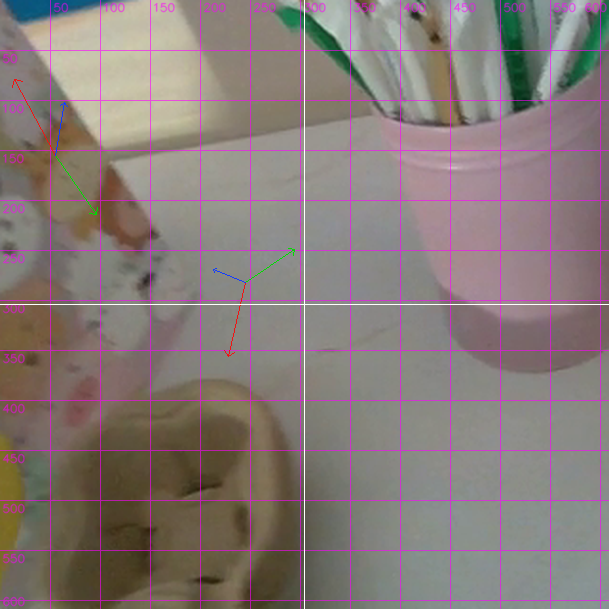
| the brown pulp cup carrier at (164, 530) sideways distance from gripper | left by 10 cm |
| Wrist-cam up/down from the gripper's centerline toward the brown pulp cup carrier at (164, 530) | down |
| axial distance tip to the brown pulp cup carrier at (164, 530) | 17 cm |
